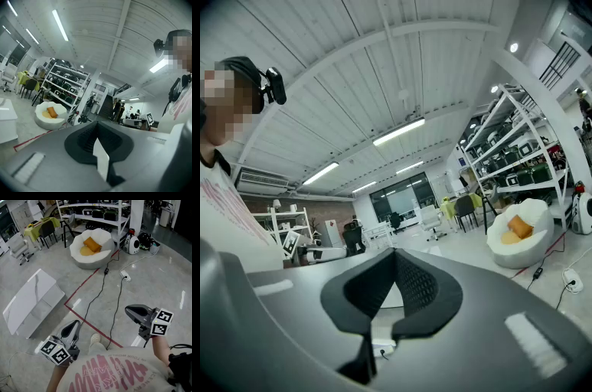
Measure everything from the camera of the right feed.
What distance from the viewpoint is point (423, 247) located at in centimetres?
256.6

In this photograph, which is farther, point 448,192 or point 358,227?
point 448,192

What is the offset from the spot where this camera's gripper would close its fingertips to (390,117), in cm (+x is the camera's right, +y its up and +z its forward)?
(-11.9, 168.2, 202.0)

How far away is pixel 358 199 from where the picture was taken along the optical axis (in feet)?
16.390

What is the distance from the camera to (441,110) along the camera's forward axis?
2245 millimetres

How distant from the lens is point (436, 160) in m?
4.915

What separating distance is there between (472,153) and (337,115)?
22.287 feet

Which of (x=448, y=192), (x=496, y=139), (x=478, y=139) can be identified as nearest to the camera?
(x=496, y=139)

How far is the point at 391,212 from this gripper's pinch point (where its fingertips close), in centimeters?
483.2

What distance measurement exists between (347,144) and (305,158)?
109.2 cm

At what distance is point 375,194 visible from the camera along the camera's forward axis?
16.333 ft

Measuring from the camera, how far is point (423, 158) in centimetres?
478.3

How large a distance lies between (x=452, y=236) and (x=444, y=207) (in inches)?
28.10

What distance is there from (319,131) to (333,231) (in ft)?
10.643

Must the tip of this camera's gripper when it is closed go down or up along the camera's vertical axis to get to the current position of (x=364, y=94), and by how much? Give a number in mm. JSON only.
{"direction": "up", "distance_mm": 1646}

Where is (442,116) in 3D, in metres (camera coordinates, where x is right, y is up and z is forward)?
(1.086, 1.876, 2.277)

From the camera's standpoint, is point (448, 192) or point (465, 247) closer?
point (465, 247)

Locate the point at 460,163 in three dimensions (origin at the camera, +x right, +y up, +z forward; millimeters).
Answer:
(3192, 1613, 5225)

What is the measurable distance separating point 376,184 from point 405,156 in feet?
5.683

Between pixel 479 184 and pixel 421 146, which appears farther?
pixel 421 146

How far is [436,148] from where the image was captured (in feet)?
13.563

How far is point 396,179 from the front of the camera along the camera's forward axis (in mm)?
5000

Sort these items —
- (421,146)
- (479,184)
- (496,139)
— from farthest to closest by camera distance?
(421,146)
(479,184)
(496,139)

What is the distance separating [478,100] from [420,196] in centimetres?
388.1

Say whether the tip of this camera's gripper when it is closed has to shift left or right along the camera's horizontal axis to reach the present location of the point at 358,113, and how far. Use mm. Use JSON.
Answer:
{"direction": "left", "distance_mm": 682}

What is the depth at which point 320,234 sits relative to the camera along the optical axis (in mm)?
3355

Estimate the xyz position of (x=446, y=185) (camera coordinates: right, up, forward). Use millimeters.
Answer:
(2263, 452, 4888)
